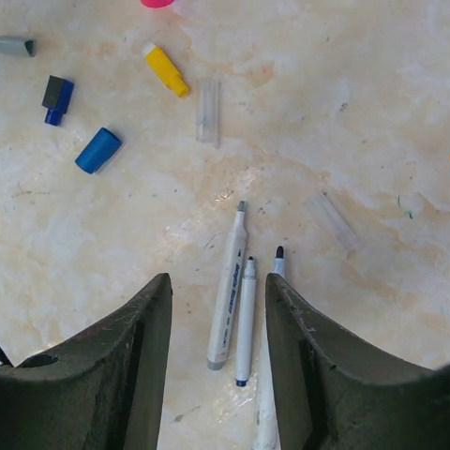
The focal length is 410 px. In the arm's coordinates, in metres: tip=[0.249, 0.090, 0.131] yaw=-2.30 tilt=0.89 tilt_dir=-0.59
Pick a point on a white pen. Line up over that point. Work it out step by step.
White pen: pixel (236, 236)
Where the gripper would land: (253, 261)
Error right in the picture ~ -0.010 m
Error up in the picture ~ 0.016 m
Picture right, in the arm's axes = (cos(yaw), sin(yaw)) = (cos(-2.30), sin(-2.30)) = (-0.666, -0.746)
Picture up, in the arm's axes = (-sin(yaw), cos(yaw)) = (0.746, -0.666)
Move = error right * picture right + error up * picture up = -0.010 * (-0.666, -0.746) + 0.016 * (0.746, -0.666) = (0.019, -0.003) m
Target = tip + move = (0.249, 0.090) + (0.019, -0.003) = (0.268, 0.087) m
Distance to move = sqrt(0.019**2 + (-0.003)**2) = 0.019 m
Lined up already (within 0.02 m)? 0.019 < 0.02, so yes
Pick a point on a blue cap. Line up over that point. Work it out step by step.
Blue cap: pixel (104, 144)
Where the gripper would land: (253, 261)
Error right in the picture ~ -0.100 m
Error up in the picture ~ 0.078 m
Picture right, in the arm's axes = (cos(yaw), sin(yaw)) = (cos(-2.30), sin(-2.30)) = (-0.666, -0.746)
Picture up, in the arm's axes = (-sin(yaw), cos(yaw)) = (0.746, -0.666)
Move = error right * picture right + error up * picture up = -0.100 * (-0.666, -0.746) + 0.078 * (0.746, -0.666) = (0.125, 0.023) m
Target = tip + move = (0.249, 0.090) + (0.125, 0.023) = (0.374, 0.113) m
Distance to move = sqrt(0.125**2 + 0.023**2) = 0.127 m
Lined up already (within 0.02 m)? 0.127 >= 0.02, so no
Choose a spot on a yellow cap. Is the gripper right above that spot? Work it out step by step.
Yellow cap: pixel (158, 61)
Where the gripper would land: (253, 261)
Error right in the picture ~ -0.061 m
Error up in the picture ~ 0.132 m
Picture right, in the arm's axes = (cos(yaw), sin(yaw)) = (cos(-2.30), sin(-2.30)) = (-0.666, -0.746)
Picture up, in the arm's axes = (-sin(yaw), cos(yaw)) = (0.746, -0.666)
Move = error right * picture right + error up * picture up = -0.061 * (-0.666, -0.746) + 0.132 * (0.746, -0.666) = (0.139, -0.042) m
Target = tip + move = (0.249, 0.090) + (0.139, -0.042) = (0.388, 0.048) m
Distance to move = sqrt(0.139**2 + (-0.042)**2) = 0.145 m
Lined up (within 0.02 m)? 0.145 >= 0.02, so no
